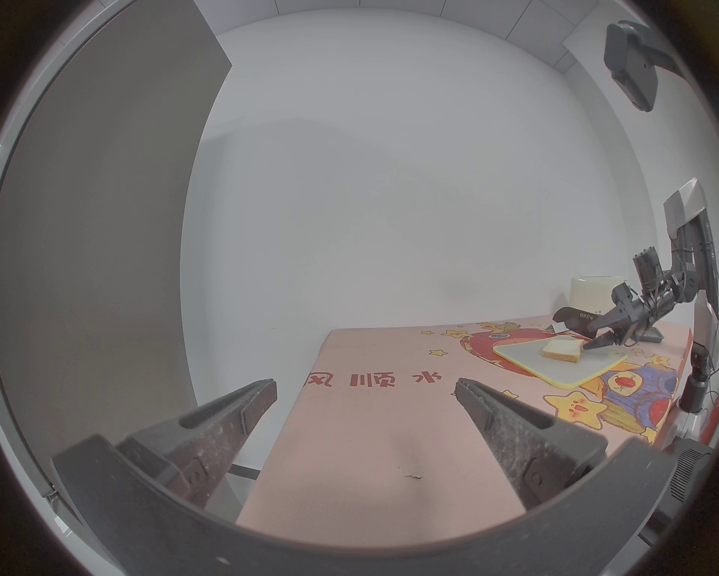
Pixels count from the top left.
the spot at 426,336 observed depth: 49.8 centimeters
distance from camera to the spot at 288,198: 58.9 centimeters
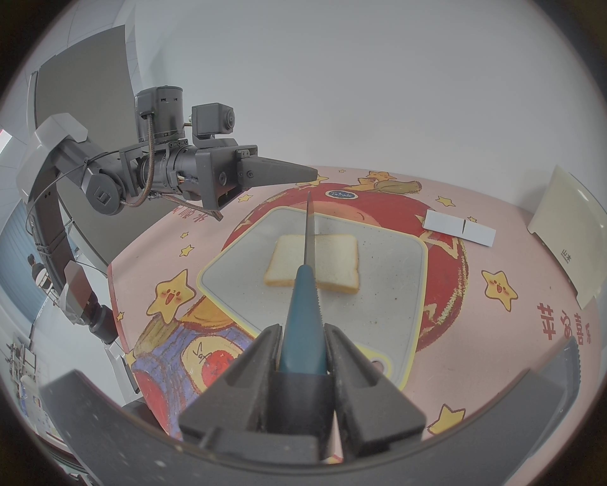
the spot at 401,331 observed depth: 12.1 centimeters
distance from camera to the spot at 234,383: 4.5 centimeters
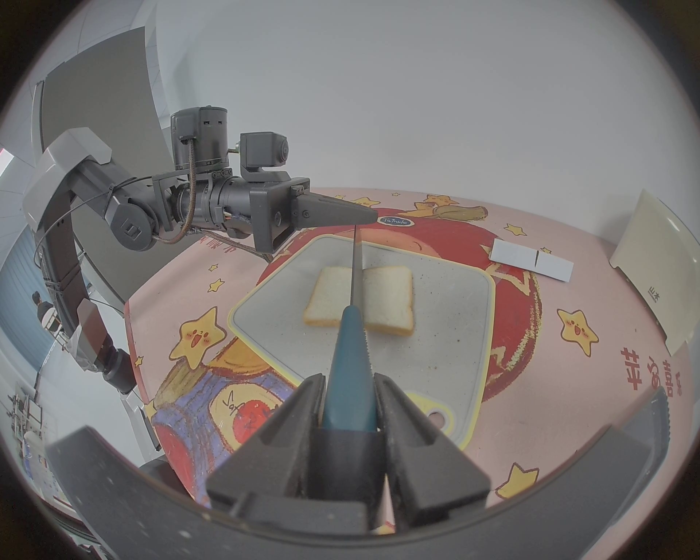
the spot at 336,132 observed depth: 40.9 centimeters
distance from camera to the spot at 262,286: 23.4 centimeters
